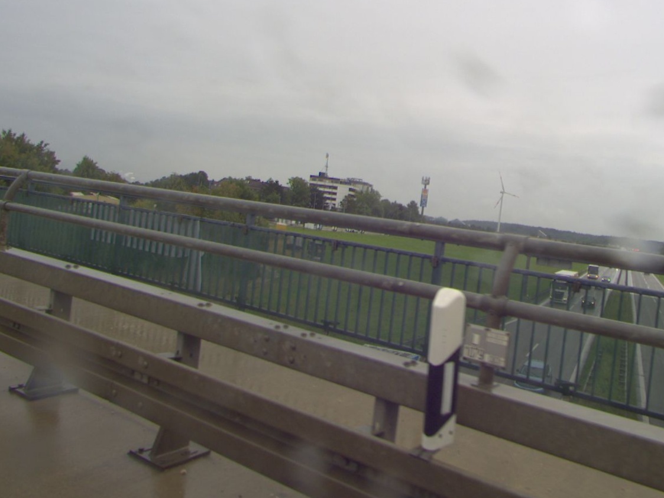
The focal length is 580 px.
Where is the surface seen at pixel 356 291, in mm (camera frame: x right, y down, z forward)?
(257, 396, 5732)

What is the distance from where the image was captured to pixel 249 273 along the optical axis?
21.9 feet

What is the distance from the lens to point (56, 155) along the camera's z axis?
2846 inches

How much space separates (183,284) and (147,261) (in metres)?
0.75

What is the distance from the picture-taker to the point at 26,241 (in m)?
9.89

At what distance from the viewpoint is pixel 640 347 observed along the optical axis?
4.04 metres

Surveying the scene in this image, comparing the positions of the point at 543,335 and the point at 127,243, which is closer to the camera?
the point at 543,335

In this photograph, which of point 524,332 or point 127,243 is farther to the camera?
point 127,243

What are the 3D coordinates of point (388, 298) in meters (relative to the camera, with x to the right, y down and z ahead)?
(0.55, 0.45, 5.49)

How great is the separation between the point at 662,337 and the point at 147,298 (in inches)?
232

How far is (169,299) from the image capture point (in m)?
7.54

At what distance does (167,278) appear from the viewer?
300 inches

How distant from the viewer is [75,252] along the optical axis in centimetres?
895

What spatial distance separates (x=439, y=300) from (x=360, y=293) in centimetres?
87

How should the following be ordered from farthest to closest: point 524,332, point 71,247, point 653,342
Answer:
point 71,247, point 524,332, point 653,342

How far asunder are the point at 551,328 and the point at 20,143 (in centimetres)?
7480

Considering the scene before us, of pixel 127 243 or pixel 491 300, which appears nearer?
pixel 491 300

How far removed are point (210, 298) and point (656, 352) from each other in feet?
16.1

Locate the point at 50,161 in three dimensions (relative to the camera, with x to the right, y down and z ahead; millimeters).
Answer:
(-30827, -9487, 70019)

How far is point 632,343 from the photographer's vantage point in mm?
4115

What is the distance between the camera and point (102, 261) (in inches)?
334

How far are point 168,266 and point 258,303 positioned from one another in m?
1.54

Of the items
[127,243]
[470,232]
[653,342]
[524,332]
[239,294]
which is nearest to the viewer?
[470,232]
